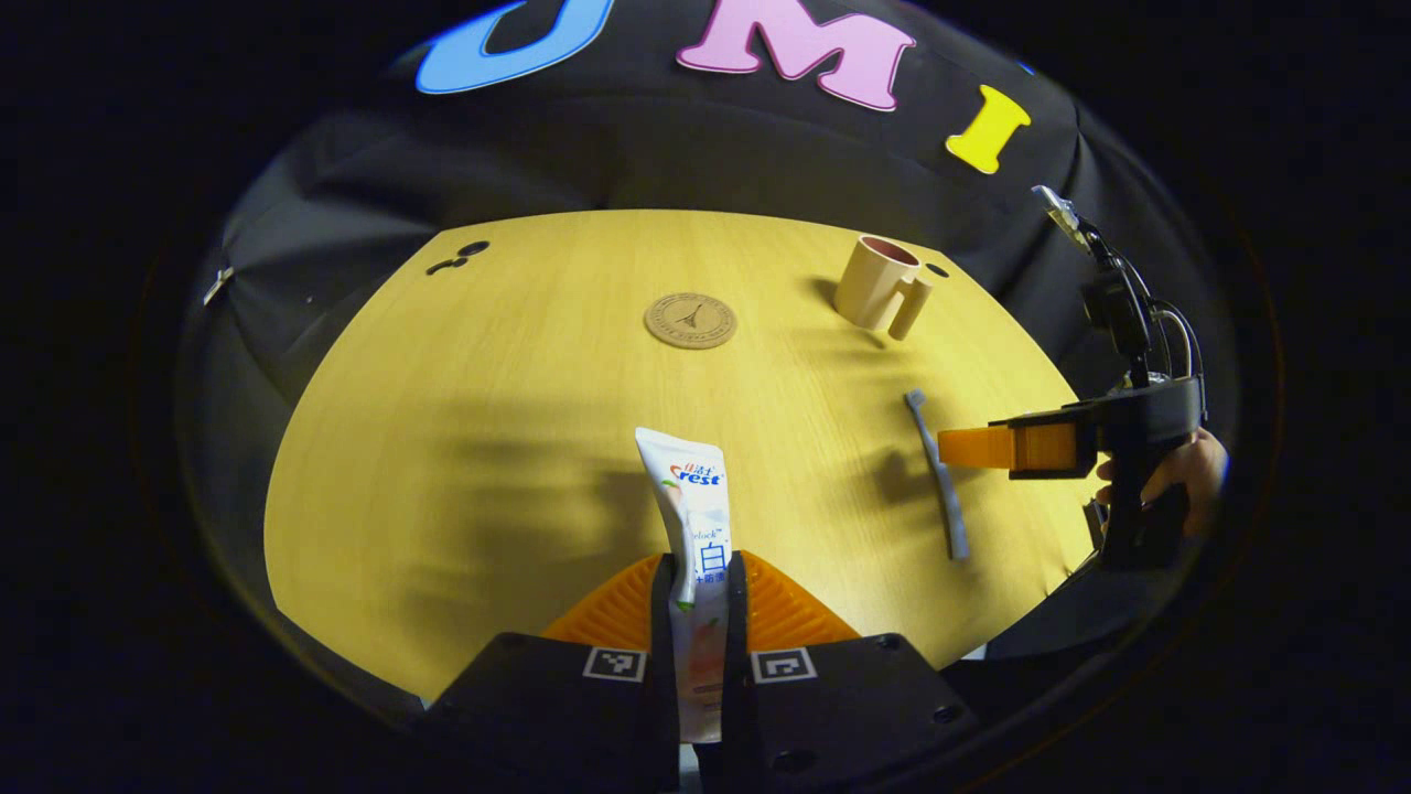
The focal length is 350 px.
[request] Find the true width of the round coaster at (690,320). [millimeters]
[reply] Roughly 91 millimeters.
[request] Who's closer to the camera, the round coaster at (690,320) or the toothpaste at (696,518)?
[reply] The toothpaste is closest.
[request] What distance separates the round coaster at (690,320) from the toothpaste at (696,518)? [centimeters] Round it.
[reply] It's about 25 centimeters.
